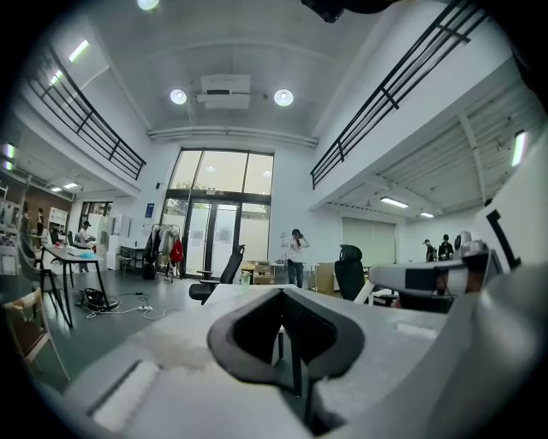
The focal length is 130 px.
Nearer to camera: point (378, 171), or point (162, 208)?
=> The closer one is point (378, 171).
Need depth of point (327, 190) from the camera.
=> The camera is 2.84 m from point (327, 190).
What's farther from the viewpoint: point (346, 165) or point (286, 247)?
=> Probably point (286, 247).
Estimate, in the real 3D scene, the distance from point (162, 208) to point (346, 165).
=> Straight line: 4.82 m.
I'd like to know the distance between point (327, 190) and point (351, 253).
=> Just about 2.14 m.
